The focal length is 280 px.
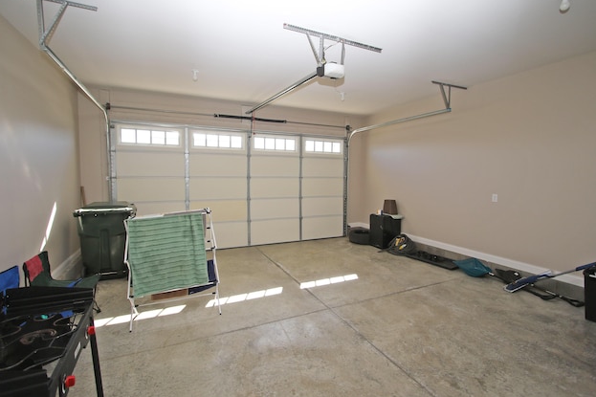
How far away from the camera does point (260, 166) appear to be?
6062 millimetres

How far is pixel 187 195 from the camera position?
5.51 meters

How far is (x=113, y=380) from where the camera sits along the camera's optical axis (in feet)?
6.76

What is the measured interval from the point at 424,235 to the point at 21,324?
5.76 metres

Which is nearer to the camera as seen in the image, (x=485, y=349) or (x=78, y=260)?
(x=485, y=349)

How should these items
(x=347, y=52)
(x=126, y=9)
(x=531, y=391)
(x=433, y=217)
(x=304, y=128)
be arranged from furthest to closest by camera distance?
(x=304, y=128)
(x=433, y=217)
(x=347, y=52)
(x=126, y=9)
(x=531, y=391)

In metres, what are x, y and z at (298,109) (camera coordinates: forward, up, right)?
(6.32, 2.05, 0.00)

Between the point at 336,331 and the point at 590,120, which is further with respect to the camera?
the point at 590,120

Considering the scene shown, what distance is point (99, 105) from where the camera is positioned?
4.20 m

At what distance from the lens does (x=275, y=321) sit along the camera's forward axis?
2915 mm

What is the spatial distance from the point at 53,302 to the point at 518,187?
5276mm

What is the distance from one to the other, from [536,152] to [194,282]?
4.80m

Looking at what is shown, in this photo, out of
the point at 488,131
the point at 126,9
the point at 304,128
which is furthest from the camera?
the point at 304,128

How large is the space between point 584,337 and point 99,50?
19.8ft

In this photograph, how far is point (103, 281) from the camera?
13.1 ft

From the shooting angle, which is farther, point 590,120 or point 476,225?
point 476,225

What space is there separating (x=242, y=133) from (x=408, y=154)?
141 inches

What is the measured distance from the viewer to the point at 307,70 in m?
3.91

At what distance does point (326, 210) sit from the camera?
686 cm

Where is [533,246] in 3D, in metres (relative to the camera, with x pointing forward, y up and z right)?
(3.91, -0.68, 3.35)

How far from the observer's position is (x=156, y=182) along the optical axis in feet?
17.3

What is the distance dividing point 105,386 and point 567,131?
554cm

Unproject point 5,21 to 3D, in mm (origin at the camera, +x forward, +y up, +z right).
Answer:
(2632, 1694, -2801)
